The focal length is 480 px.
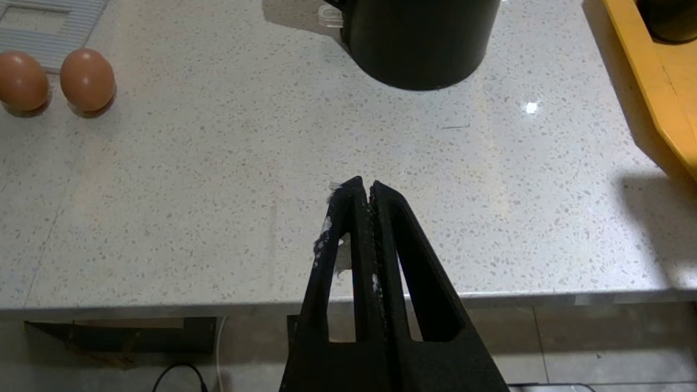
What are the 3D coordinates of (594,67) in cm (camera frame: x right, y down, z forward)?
(23.3, -12.2, 46.1)

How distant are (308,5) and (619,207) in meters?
0.35

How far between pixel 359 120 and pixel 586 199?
20.1 centimetres

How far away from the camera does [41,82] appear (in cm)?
41.4

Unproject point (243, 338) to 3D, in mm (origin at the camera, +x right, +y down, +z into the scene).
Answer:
(-261, 355, 1142)

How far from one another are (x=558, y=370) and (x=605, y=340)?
146 millimetres

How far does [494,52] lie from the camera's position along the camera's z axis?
1.537 ft

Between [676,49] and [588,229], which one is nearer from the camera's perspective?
[588,229]

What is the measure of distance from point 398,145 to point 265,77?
0.14 metres

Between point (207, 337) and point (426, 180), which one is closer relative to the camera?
point (426, 180)

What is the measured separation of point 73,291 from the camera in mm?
347

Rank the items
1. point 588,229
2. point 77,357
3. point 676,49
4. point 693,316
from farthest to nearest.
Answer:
point 693,316 > point 77,357 > point 676,49 > point 588,229

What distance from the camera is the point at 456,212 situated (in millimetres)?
385

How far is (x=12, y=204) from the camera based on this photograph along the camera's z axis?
38.1 cm

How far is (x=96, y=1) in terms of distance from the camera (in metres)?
0.49

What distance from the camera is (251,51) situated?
0.46 meters

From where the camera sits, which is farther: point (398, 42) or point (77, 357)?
point (77, 357)

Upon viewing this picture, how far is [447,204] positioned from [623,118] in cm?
18.7

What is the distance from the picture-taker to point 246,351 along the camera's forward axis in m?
1.13

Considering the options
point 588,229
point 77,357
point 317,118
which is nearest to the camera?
point 588,229

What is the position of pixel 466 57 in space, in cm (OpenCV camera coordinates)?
(10.3, -12.1, 42.5)

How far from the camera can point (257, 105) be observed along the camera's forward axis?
432 millimetres

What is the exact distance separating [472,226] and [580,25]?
0.26 metres
